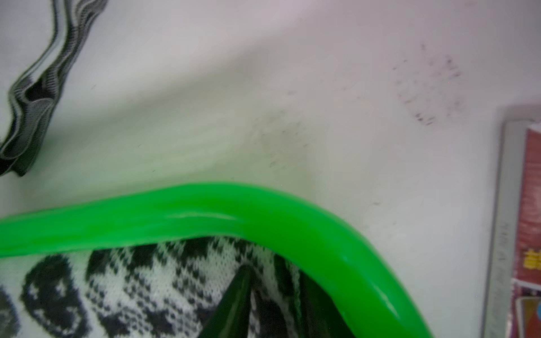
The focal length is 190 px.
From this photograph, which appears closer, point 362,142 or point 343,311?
point 343,311

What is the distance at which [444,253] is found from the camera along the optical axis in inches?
4.98

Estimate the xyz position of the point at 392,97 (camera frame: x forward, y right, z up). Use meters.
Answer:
(0.125, 0.081, 0.044)

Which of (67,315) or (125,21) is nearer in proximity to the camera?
(67,315)

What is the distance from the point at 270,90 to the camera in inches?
5.53

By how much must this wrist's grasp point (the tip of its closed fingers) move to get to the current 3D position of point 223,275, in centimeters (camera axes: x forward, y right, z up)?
(1.6, -2.8, -0.7)

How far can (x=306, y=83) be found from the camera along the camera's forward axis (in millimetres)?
135

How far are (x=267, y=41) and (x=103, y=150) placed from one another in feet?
0.571

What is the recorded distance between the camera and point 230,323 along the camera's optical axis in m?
0.065

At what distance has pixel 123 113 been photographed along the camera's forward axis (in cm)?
16.9

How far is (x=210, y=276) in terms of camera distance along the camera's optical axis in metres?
0.112

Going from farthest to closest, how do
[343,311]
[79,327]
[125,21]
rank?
[125,21] > [79,327] > [343,311]

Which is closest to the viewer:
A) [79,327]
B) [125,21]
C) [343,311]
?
[343,311]

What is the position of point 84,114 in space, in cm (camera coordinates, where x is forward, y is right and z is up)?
(17.9, -17.7, 4.8)

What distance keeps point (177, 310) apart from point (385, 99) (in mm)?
180

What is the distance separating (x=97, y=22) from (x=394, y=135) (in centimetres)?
26.1

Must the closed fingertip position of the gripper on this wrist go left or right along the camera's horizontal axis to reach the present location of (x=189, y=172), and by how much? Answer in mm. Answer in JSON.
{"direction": "left", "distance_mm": 69}

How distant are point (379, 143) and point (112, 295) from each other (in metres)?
0.197

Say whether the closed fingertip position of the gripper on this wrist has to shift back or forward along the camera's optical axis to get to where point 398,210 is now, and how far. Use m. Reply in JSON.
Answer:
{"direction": "forward", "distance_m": 0.035}

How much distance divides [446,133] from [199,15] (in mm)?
191

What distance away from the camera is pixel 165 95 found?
158mm

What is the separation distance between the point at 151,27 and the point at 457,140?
0.781 feet

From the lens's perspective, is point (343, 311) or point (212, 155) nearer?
point (343, 311)

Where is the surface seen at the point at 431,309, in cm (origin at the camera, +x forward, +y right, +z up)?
(13.2, 11.2, -9.2)

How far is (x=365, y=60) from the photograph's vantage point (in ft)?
0.415

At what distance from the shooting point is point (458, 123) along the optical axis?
0.119 m

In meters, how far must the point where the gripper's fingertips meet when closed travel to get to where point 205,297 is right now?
0.047
